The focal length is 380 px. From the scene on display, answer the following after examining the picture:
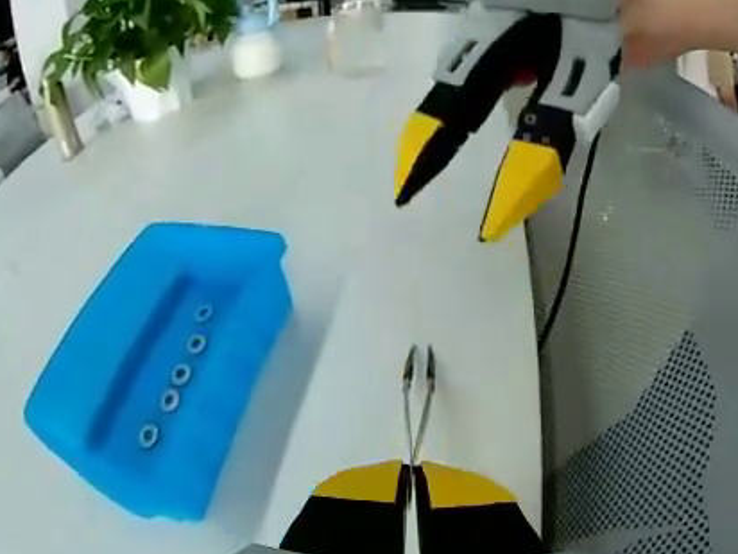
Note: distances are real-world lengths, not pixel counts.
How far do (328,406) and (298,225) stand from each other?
6.42 inches

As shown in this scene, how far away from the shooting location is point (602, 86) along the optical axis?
5.09 inches

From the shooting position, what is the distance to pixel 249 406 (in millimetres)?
201

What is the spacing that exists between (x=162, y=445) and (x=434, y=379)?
0.540 feet

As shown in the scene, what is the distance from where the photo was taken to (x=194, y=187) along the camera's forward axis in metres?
0.378

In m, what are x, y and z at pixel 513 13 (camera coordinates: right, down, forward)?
(0.073, -0.144, 0.157)

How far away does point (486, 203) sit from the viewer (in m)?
0.312

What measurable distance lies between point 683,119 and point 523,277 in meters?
0.166

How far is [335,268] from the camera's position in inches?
10.66

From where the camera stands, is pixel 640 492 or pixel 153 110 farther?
pixel 153 110

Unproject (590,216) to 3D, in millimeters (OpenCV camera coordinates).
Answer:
(162, -46, 242)

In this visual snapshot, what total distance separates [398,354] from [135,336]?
18.5cm

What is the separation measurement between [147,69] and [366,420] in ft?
2.013

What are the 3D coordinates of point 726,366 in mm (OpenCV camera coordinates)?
(184, 48, 127)

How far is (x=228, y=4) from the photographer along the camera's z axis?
1.665ft

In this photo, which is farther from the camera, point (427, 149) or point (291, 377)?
point (291, 377)

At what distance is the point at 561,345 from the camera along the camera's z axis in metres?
0.219

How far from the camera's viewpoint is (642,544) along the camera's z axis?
0.371 feet

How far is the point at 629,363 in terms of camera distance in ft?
0.600

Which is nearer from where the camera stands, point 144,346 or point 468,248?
point 144,346

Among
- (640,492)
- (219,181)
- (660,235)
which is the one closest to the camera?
(640,492)

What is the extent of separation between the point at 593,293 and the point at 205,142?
48.8 centimetres

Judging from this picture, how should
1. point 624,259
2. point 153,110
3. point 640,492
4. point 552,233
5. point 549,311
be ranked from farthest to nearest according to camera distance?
point 153,110 → point 552,233 → point 549,311 → point 624,259 → point 640,492
